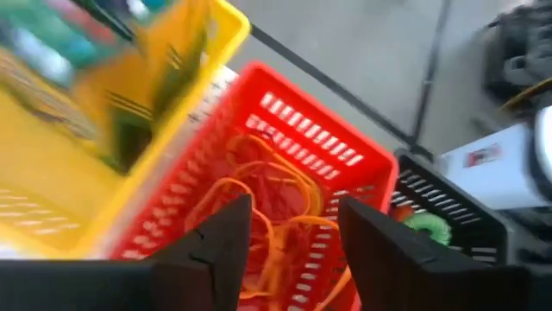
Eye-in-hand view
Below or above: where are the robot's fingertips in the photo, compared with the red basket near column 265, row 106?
In the photo, the robot's fingertips are below the red basket near column 265, row 106.
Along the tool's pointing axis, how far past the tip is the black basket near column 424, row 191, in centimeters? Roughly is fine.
9 cm more.
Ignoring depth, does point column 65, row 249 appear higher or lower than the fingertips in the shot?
Point column 65, row 249 is lower in the shot.
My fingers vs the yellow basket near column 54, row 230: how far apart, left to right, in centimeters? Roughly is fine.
11 cm left, approximately.
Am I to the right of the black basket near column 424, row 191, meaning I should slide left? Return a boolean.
false
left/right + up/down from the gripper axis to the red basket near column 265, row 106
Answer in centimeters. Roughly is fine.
You'd move 2 cm left and 2 cm up.
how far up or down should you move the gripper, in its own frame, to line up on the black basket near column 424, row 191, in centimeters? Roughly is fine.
Move the gripper 4 cm down.
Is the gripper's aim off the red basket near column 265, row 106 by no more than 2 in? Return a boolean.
true
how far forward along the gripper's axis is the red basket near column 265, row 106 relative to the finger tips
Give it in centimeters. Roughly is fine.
Something like 9 cm.
